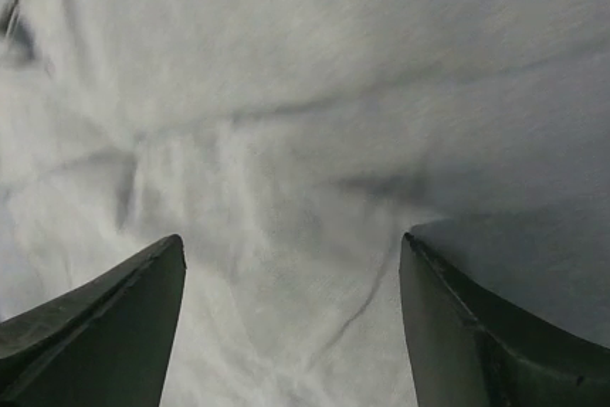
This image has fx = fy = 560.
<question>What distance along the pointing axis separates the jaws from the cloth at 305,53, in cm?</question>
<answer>4.0</answer>
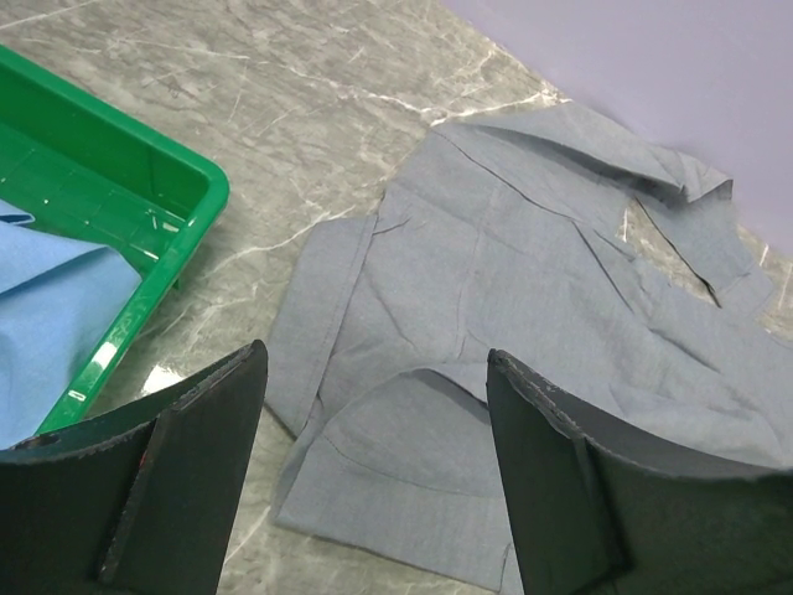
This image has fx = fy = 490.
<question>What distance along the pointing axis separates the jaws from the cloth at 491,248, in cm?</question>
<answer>22.4</answer>
